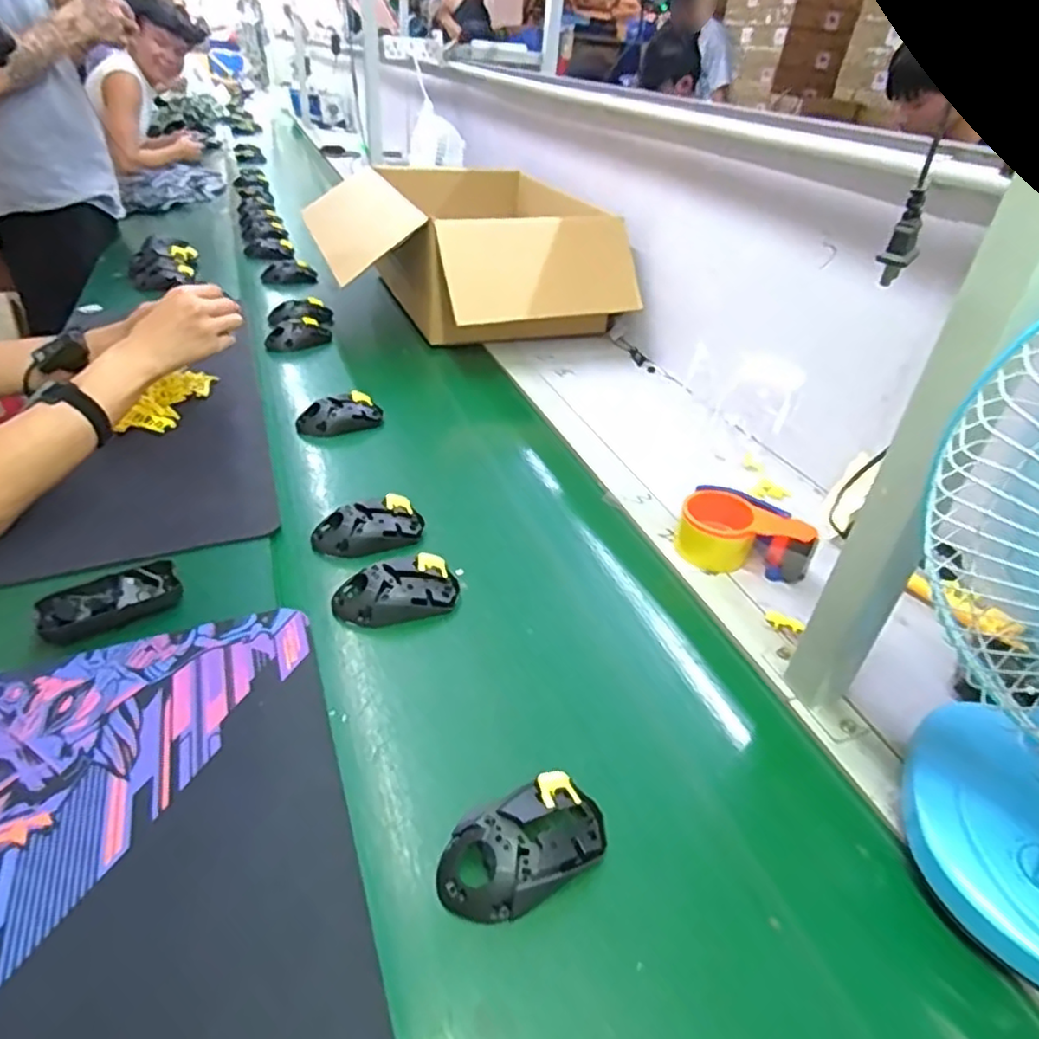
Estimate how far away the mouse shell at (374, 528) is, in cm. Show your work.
Edges: (310, 539), (423, 518)
Real size ~ 12.4 cm
Apparent size = sqrt((423 - 310)**2 + (539 - 518)**2) = 115 px
Focal length ~ 640 px
Depth = focal length * real size / apparent size = 640 * 12.4 / 115 = 69.0 cm
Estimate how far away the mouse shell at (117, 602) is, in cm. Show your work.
Edges: (36, 628), (180, 580)
Real size ~ 13.4 cm
Apparent size = sqrt((180 - 36)**2 + (628 - 580)**2) = 152 px
Depth = focal length * real size / apparent size = 640 * 13.4 / 152 = 56.4 cm
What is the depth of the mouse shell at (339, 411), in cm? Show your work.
Edges: (295, 425), (381, 408)
Real size ~ 12.1 cm
Apparent size = sqrt((381 - 295)**2 + (425 - 408)**2) = 88 px
Depth = focal length * real size / apparent size = 640 * 12.1 / 88 = 88.0 cm
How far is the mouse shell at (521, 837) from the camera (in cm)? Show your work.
Edges: (441, 902), (595, 800)
Real size ~ 12.2 cm
Apparent size = sqrt((595 - 441)**2 + (902 - 800)**2) = 185 px
Depth = focal length * real size / apparent size = 640 * 12.2 / 185 = 42.2 cm
